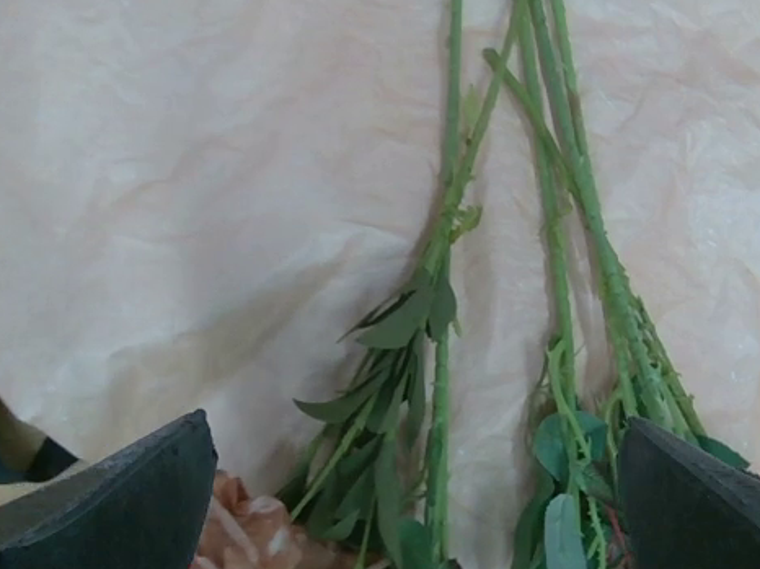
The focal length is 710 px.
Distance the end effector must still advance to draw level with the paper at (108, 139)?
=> approximately 153 mm
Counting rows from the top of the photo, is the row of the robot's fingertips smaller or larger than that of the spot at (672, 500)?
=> smaller
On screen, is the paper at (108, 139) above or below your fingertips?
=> above
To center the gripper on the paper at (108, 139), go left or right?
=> left
